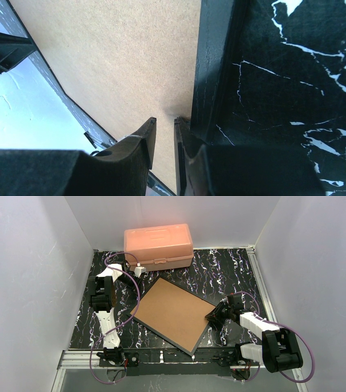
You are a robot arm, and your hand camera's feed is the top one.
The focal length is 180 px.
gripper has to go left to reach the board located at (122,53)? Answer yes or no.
yes
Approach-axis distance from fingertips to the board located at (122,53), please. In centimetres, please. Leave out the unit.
4.9
